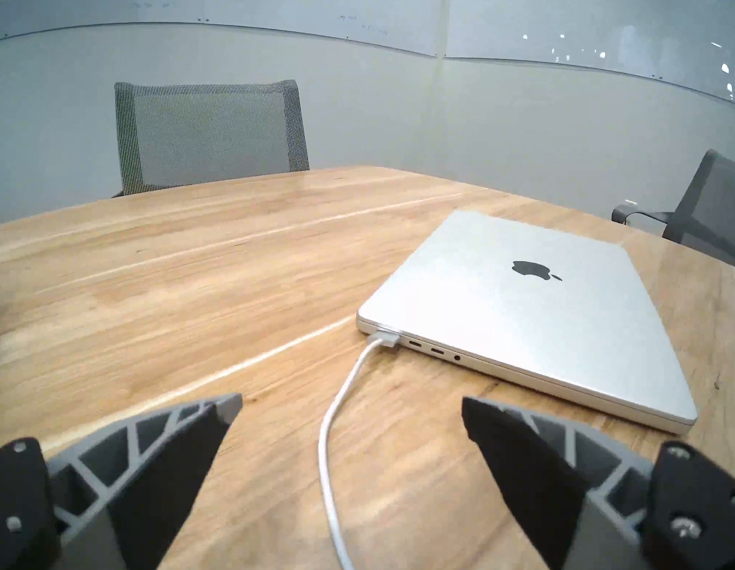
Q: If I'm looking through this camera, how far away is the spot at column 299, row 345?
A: 0.232 m.
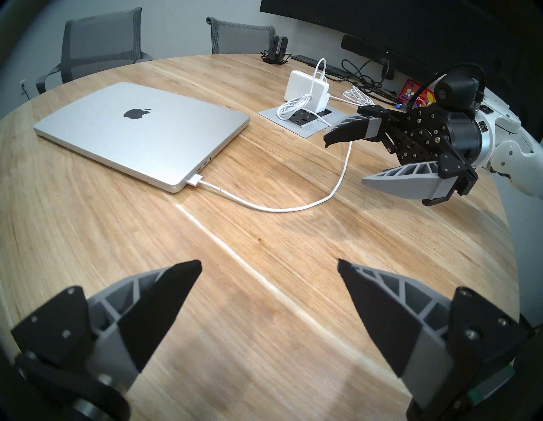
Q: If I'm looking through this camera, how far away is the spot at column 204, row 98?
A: 0.418 m.
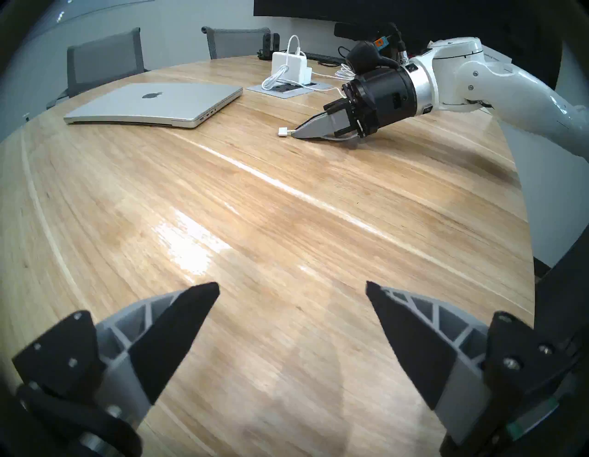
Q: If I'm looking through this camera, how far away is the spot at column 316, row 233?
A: 0.194 m.
